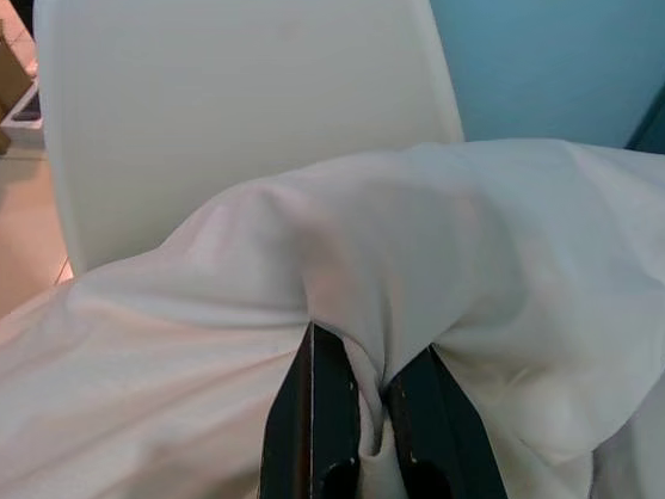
Q1. Is point x=534, y=376 nearer the camera than point x=141, y=79, or is it the reverse?
A1. point x=534, y=376

Q2. What's the range from the camera to point x=322, y=295? A rough figure will do. Say it as you would aloud.
A2. eight centimetres

Q3. Is point x=348, y=456 at a shallower depth than point x=629, y=275?
A3. yes

Q4. Let me know the depth of point x=432, y=436. A rough figure will do. Say it as you would aloud.
A4. seven centimetres

Q5. camera to point x=365, y=349 distance pls
A rough figure will do. Say it as you would aloud.
A5. eight centimetres

